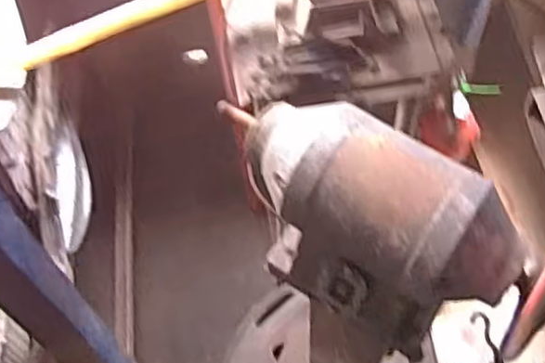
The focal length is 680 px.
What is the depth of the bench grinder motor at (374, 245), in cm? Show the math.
Edge pixels: (219, 104), (511, 286)
Actual size: about 32.6 cm
Apparent size = sqrt((511 - 219)^2 + (286 - 104)^2) = 344 px
Depth = focal length * actual size / apparent size = 680 * 32.6 / 344 = 64.4 cm
